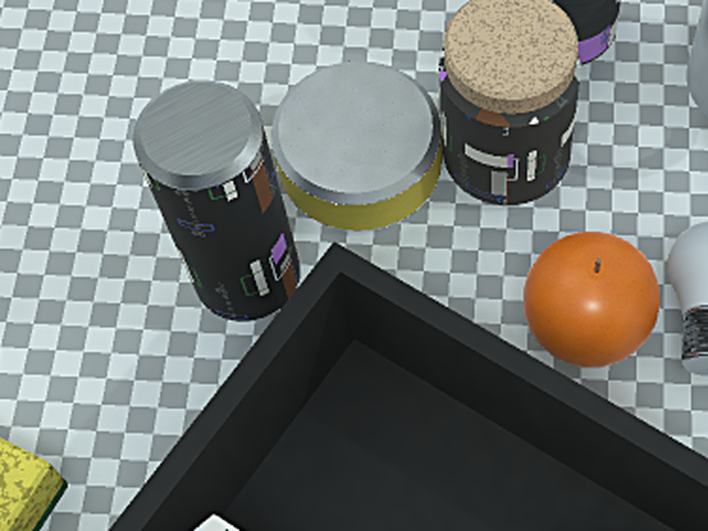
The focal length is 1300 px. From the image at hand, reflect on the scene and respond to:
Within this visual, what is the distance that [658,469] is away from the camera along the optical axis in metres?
0.538

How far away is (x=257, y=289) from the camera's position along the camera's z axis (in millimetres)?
624

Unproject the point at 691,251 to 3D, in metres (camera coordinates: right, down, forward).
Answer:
(0.160, -0.007, 0.610)

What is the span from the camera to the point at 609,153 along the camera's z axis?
68.4 cm

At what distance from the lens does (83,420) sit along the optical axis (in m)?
0.639

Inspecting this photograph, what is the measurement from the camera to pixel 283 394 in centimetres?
59.6

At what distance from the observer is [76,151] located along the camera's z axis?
2.330 ft

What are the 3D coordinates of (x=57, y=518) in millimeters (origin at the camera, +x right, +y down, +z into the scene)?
(-136, 117, 617)

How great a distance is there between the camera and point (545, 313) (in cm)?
59.3

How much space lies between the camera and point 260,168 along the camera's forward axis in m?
0.556

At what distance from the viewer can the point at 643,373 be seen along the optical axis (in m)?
0.625

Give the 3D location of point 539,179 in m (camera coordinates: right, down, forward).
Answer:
(0.093, -0.043, 0.651)
